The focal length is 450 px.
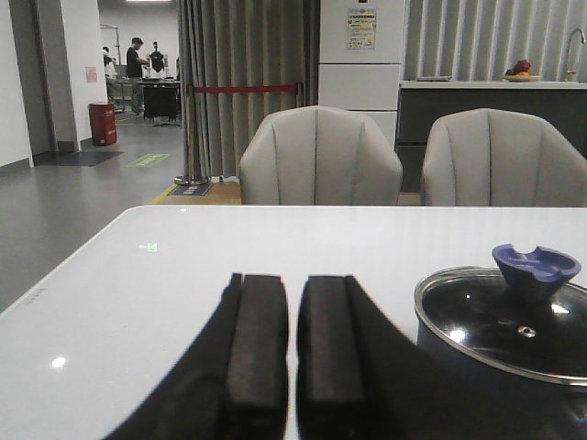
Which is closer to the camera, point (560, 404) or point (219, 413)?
point (219, 413)

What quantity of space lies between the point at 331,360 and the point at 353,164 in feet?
4.215

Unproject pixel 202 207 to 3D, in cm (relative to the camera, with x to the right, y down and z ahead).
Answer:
(-18.6, 1.6, 90.8)

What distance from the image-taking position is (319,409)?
80mm

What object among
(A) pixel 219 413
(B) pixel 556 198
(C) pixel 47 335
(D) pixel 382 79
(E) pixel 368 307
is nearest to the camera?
(A) pixel 219 413

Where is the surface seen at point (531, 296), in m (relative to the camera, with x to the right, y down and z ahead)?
(0.178, 0.073, 0.341)

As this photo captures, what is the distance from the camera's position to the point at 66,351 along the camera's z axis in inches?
18.00

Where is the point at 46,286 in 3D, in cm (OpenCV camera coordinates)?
(-32.1, 11.3, 58.8)

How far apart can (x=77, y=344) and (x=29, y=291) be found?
0.157m

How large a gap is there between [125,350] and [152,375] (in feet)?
0.175

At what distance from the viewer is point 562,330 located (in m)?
0.326

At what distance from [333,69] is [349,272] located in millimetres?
2593

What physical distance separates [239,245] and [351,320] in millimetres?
641

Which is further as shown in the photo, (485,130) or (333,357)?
(485,130)

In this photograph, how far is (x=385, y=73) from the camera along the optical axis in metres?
2.986

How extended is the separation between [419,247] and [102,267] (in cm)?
48.3

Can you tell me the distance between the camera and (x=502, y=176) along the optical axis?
1.345 m

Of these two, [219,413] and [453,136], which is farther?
[453,136]

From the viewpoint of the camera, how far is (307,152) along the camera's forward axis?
138.2 cm

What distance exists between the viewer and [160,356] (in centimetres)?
45.1

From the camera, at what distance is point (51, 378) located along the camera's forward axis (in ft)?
1.371

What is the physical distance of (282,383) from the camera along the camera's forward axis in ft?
0.273

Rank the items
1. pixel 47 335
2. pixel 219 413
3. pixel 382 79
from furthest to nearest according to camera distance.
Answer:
pixel 382 79 > pixel 47 335 > pixel 219 413
